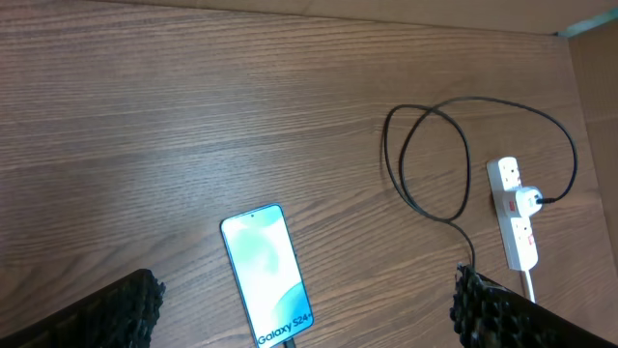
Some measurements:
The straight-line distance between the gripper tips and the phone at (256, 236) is 28.2 centimetres.
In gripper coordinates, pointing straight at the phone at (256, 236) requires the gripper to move down.
